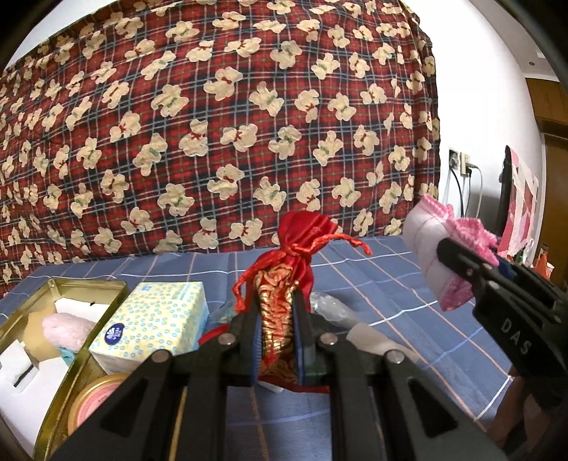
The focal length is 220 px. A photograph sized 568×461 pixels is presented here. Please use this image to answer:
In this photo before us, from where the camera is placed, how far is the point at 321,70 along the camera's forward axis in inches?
14.75

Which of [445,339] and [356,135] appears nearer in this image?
[445,339]

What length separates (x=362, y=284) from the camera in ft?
1.10

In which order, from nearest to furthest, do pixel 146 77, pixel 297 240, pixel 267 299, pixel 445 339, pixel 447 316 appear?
pixel 267 299 → pixel 297 240 → pixel 445 339 → pixel 447 316 → pixel 146 77

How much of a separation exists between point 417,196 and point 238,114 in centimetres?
53.2

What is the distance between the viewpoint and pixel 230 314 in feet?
0.76

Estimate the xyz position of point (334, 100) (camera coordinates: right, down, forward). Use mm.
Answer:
(133, -330, 413)

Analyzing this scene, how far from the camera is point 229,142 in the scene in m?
0.39

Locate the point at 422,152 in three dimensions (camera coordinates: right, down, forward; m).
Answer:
(0.414, -0.259, 0.481)

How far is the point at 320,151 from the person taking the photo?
1.483 ft

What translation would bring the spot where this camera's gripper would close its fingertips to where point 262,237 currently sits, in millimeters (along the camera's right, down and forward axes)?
(-34, -46, 362)

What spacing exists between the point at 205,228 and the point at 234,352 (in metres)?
0.41

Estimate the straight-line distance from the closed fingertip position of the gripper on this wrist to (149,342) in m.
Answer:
0.12

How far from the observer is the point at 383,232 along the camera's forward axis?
0.56 metres

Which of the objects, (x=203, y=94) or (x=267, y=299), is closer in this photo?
(x=267, y=299)

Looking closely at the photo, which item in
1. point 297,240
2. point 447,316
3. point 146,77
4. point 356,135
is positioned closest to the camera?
point 297,240

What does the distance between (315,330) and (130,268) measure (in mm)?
434

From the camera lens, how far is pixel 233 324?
0.291 ft

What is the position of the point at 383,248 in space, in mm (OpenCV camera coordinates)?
(257, 13, 482)

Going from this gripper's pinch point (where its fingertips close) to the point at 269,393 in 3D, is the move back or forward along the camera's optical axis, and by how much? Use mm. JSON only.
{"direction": "forward", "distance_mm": 28}

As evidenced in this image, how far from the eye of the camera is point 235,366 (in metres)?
0.07

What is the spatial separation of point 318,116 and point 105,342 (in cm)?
52.7

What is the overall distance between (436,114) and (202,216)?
70.6 cm

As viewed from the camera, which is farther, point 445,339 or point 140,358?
point 445,339

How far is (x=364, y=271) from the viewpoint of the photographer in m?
0.38

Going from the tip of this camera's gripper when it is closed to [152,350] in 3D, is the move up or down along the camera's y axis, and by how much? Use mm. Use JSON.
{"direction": "down", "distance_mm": 52}

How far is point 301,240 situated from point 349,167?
42.3cm
